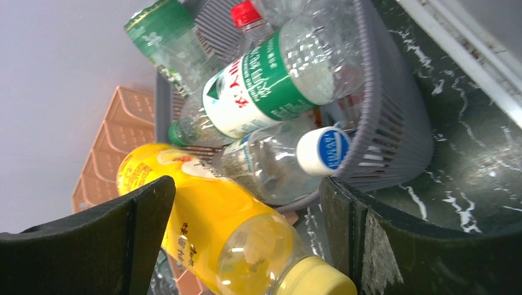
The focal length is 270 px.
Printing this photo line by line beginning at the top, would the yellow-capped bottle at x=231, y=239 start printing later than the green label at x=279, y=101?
Yes.
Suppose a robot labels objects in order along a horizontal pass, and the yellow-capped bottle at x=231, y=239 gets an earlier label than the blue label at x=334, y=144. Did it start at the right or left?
Left.
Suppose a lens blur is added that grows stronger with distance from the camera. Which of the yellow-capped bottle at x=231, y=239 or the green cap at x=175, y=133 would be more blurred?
The green cap.
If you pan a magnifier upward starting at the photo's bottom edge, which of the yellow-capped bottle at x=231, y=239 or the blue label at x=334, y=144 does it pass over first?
The yellow-capped bottle.
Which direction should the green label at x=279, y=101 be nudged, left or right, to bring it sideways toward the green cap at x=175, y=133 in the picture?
Left.
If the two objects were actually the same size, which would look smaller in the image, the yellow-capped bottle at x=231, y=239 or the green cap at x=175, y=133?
The green cap.
